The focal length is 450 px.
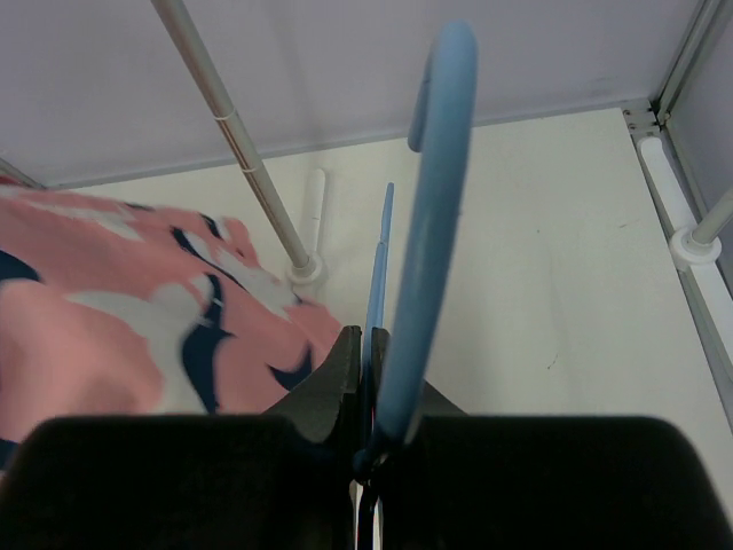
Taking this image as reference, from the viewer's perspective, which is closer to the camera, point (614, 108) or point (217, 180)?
point (614, 108)

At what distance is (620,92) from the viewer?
0.715 meters

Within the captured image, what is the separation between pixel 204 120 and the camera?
0.759 meters

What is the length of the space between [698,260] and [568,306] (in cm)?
17.4

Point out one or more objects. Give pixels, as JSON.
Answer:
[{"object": "shorts", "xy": [127, 332]}, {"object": "hanger wire", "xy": [430, 253]}]

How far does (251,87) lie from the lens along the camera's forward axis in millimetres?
699

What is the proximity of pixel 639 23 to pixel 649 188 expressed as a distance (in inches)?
8.90

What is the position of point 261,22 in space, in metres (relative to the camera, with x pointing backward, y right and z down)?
(-0.603, -0.148, -0.349)

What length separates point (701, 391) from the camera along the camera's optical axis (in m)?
0.513

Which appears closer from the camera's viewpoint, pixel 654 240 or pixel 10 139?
pixel 654 240

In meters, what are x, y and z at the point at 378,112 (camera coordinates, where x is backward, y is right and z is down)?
(-0.751, 0.012, -0.280)

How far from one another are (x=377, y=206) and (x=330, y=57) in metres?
0.229

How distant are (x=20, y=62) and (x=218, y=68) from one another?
289 millimetres

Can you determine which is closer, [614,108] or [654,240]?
[654,240]

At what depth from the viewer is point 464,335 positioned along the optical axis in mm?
597

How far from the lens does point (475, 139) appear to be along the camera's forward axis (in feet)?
2.431

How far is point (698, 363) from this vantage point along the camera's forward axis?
527 millimetres

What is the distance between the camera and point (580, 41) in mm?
635
